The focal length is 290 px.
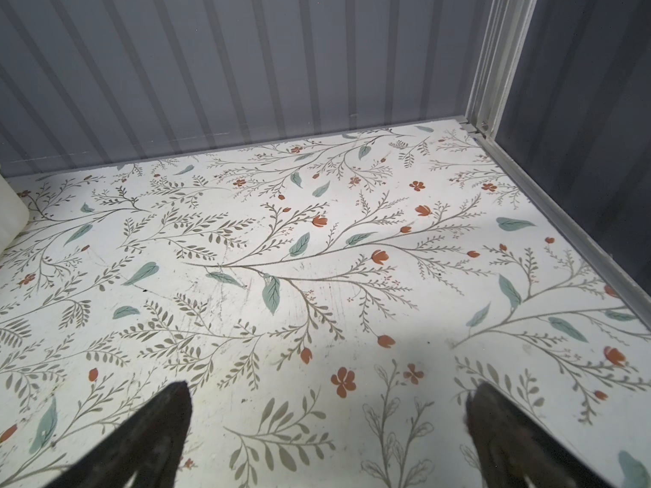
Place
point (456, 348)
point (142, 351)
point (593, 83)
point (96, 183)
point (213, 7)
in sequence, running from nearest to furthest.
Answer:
point (456, 348), point (142, 351), point (593, 83), point (213, 7), point (96, 183)

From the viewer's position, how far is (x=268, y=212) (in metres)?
0.314

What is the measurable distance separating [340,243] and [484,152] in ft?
0.728

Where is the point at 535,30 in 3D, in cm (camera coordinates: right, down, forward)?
(25.3, -24.1, 33.3)

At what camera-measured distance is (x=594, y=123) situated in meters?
0.278

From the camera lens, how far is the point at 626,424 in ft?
0.528

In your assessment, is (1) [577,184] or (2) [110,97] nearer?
(1) [577,184]

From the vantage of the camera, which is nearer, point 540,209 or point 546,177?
point 540,209

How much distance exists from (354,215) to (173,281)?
181 millimetres

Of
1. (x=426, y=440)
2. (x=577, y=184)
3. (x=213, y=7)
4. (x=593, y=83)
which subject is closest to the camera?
(x=426, y=440)

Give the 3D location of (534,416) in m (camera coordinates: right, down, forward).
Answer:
(0.122, 0.094, 0.168)

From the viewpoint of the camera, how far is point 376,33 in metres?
0.372

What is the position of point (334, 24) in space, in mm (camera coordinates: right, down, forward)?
(12, -265, 361)

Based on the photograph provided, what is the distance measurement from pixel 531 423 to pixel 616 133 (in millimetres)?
318

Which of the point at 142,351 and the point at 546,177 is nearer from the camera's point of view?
the point at 142,351

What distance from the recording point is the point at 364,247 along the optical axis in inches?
10.54

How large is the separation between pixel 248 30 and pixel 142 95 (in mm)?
175

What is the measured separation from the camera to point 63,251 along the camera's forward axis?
1.003 ft

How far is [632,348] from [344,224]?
225 mm

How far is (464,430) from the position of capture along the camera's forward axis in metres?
0.168

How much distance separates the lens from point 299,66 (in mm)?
392

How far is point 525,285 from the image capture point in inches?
8.80

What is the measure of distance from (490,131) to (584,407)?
1.260 ft
